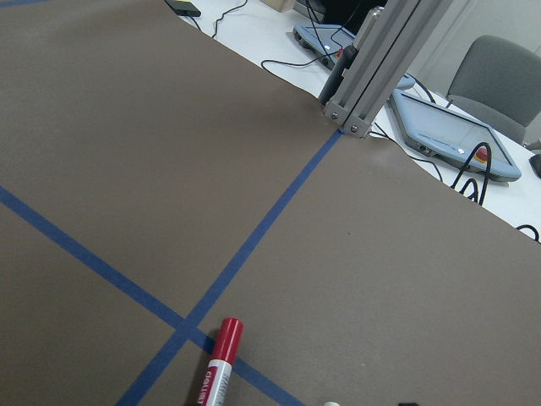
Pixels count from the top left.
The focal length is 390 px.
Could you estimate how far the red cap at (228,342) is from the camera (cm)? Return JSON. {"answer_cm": 26.5}
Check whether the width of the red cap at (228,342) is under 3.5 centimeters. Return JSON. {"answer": true}
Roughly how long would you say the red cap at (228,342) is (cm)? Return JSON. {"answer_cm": 3.0}
